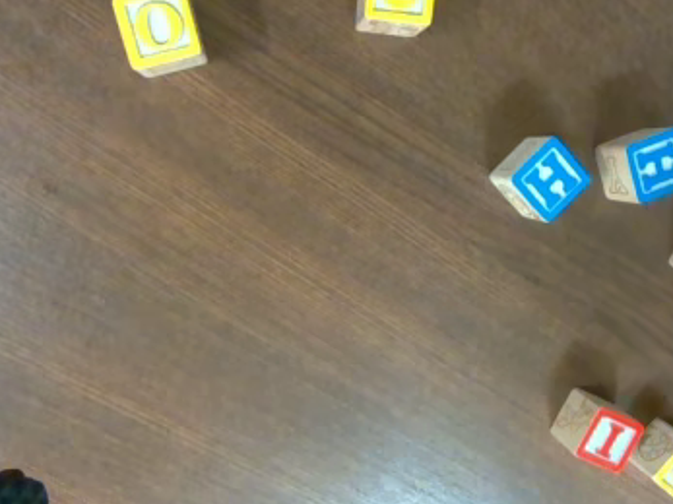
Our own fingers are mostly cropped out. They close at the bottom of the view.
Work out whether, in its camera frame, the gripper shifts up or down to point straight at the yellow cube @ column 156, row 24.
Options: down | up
up

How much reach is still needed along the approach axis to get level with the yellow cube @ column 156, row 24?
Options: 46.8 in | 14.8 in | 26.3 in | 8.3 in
8.3 in

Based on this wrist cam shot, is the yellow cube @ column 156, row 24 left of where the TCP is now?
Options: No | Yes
Yes

